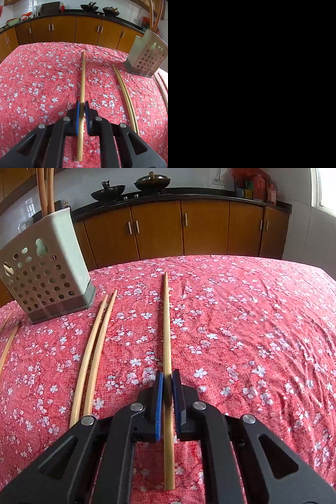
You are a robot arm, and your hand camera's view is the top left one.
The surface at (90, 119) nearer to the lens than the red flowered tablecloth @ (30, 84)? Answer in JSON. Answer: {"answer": true}
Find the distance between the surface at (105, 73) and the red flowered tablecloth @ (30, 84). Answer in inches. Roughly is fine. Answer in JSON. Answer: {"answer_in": 7}
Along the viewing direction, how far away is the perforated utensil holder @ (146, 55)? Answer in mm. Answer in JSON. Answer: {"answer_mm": 153}
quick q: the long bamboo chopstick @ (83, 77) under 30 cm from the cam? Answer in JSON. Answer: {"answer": true}
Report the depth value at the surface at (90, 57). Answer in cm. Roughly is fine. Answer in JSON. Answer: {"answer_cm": 23}
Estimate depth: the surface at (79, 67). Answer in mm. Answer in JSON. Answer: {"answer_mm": 191}
